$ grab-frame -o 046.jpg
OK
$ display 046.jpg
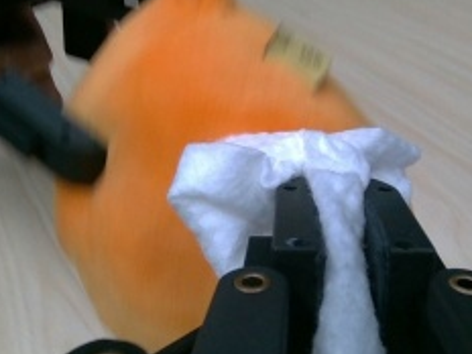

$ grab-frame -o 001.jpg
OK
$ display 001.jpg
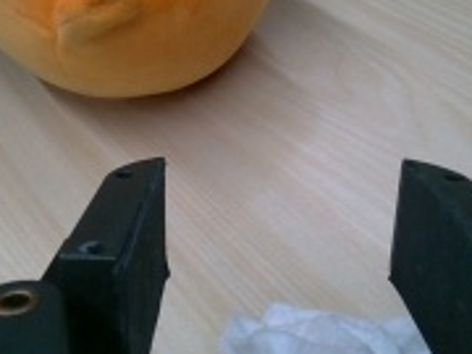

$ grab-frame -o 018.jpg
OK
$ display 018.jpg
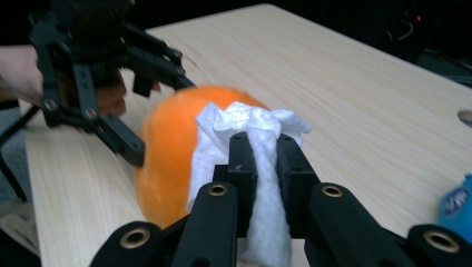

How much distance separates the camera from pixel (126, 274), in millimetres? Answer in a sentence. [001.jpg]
I'd estimate 72mm.
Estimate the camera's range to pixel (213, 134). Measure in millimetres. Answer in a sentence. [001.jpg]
Pixel (213, 134) sits about 242mm away.
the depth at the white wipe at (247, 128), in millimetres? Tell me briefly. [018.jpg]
Depth: 107mm.
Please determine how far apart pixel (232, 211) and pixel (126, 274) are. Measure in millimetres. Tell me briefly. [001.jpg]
Around 144mm.
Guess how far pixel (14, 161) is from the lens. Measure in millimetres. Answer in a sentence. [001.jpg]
It's roughly 250mm from the lens.
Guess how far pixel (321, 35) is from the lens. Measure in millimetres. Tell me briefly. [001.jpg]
Looks like 274mm.
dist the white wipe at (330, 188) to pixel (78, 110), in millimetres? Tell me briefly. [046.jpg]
~76mm
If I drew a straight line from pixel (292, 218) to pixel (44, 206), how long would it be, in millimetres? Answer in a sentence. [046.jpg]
They're about 229mm apart.
